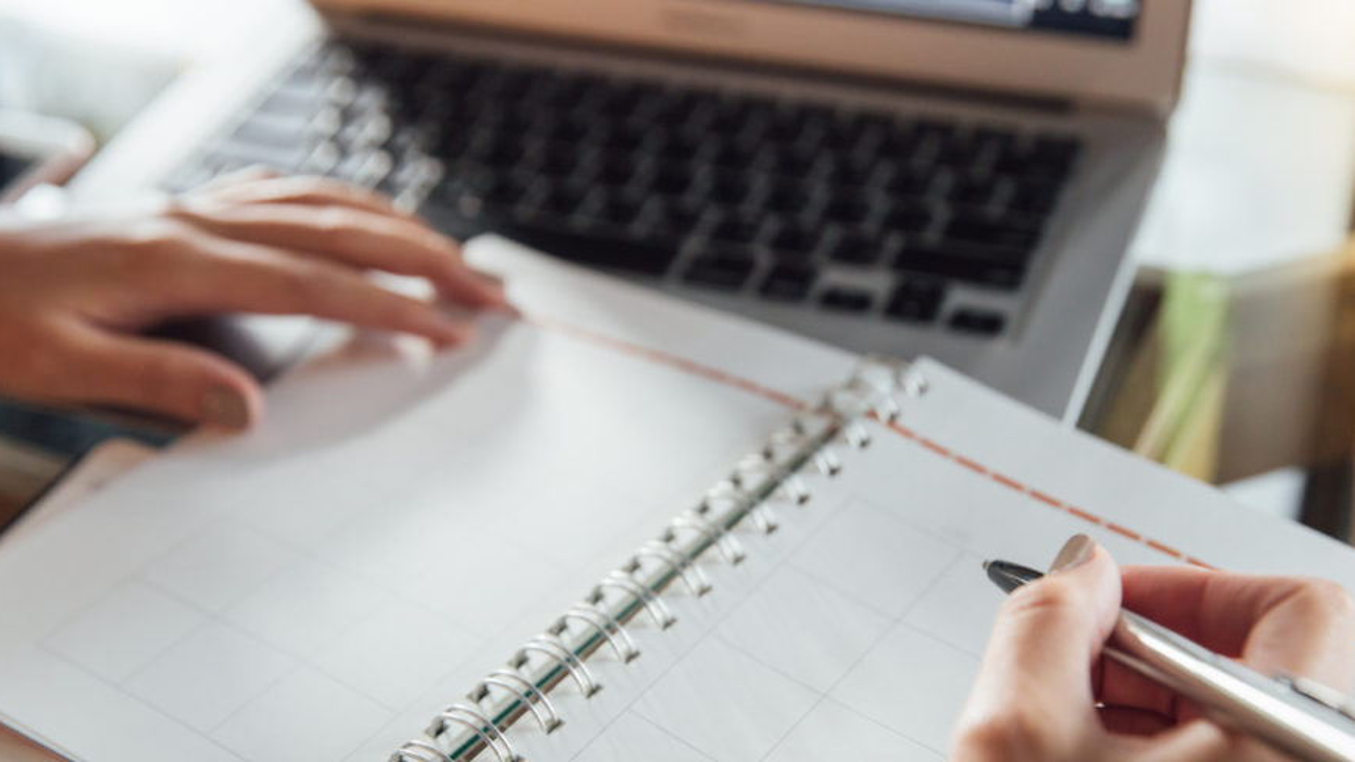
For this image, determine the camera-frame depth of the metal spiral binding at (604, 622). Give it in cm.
Approximately 45.2 centimetres.

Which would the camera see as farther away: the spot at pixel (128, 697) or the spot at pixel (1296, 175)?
The spot at pixel (1296, 175) is farther.

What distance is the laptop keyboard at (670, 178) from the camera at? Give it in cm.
Its depth is about 62.2 centimetres.

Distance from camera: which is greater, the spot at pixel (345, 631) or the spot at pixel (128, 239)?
The spot at pixel (128, 239) is farther.

